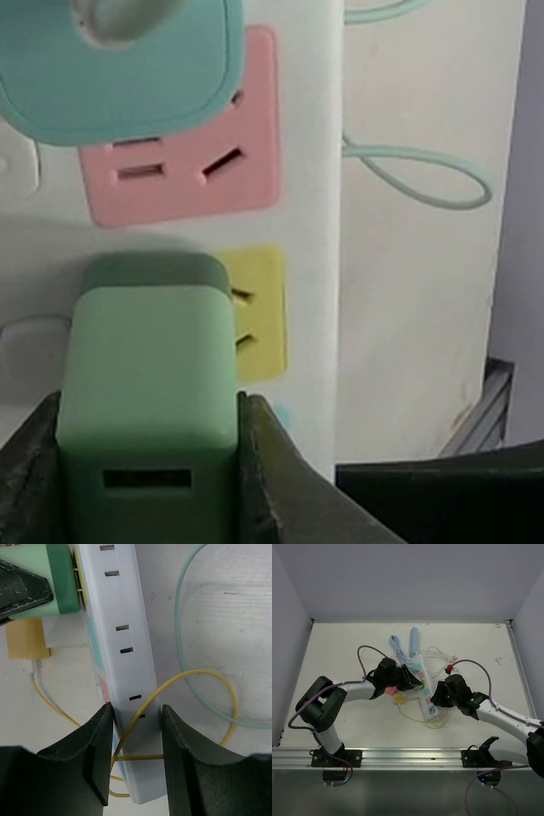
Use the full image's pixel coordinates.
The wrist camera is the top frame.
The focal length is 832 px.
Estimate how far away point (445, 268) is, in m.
0.52
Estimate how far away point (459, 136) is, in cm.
49.2
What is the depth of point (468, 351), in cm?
60.4
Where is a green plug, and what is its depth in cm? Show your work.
Position in the image: (147, 387)
Edge pixels: (58, 426), (236, 426)
Span in pixels = 236 - 58 = 178 px
Physical span ~ 2.5 cm
Depth = focal length * physical span / span in pixels = 832 * 2.5 / 178 = 11.7 cm
